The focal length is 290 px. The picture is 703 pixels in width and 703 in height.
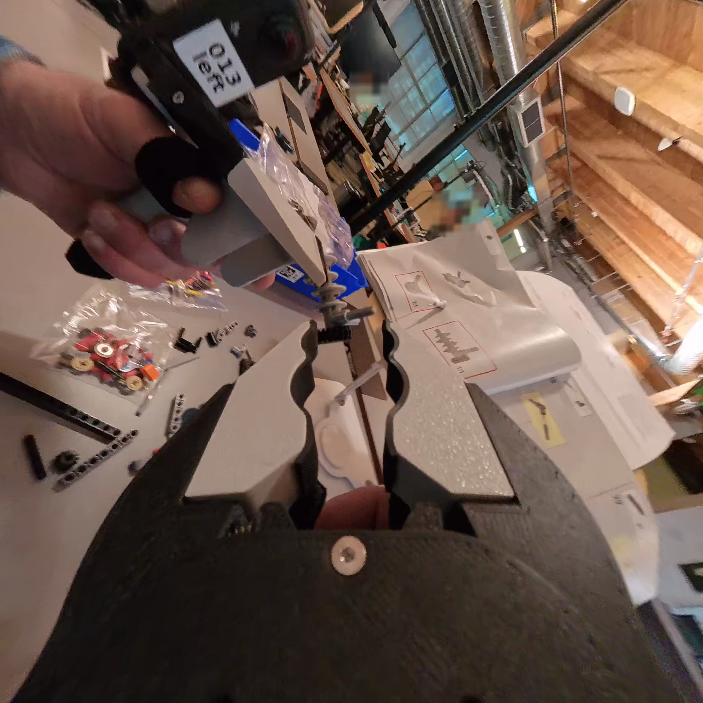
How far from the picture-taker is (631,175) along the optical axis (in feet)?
12.99

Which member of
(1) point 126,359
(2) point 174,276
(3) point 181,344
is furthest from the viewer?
(3) point 181,344

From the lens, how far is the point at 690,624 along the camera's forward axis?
3858 mm

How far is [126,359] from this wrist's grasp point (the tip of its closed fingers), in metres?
0.24

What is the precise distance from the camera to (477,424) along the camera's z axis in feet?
0.26

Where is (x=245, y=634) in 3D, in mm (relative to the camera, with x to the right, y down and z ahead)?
(-15, 39, 41)

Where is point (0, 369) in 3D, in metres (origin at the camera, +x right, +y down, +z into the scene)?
(-0.250, 0.013, 0.210)

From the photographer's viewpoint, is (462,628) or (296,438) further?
(296,438)

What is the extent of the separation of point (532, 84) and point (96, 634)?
710.3cm

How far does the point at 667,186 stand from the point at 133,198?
5.68 metres

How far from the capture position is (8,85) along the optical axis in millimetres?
142

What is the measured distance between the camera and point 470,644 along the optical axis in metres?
0.04

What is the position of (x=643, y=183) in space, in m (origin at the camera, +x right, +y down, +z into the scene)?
(3.797, -2.190, 3.840)

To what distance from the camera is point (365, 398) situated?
57.7cm

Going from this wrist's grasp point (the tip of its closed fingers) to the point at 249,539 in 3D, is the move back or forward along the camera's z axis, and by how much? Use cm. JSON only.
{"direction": "back", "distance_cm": 10.1}

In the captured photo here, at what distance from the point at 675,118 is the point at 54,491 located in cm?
479.8

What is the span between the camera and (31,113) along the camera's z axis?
143mm

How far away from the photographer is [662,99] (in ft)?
9.60

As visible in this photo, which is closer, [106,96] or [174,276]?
[106,96]

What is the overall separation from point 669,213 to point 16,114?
5525 millimetres

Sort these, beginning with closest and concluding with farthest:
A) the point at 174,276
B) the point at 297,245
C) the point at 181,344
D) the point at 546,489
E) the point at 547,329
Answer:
the point at 546,489
the point at 297,245
the point at 174,276
the point at 181,344
the point at 547,329

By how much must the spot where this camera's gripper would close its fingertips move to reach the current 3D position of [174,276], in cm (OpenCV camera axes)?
(-11.7, -3.5, 4.2)

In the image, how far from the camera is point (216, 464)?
68mm

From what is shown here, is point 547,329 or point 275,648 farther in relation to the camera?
point 547,329

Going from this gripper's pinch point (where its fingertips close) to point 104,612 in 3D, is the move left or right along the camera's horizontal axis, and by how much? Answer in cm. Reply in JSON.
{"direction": "left", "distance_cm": 3.9}

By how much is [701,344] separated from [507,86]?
15.872 ft

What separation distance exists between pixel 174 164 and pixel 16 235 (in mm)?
240
